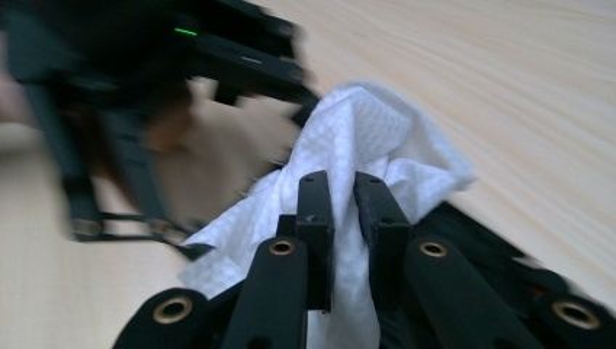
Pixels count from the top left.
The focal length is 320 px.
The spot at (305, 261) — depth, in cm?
6.3 centimetres
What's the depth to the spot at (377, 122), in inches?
3.9 inches
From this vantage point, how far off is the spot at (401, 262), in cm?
6.8 centimetres
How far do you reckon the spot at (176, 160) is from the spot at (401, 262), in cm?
17.9 centimetres
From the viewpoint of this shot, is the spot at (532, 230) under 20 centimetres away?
yes
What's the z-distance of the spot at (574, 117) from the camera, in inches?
7.6 inches
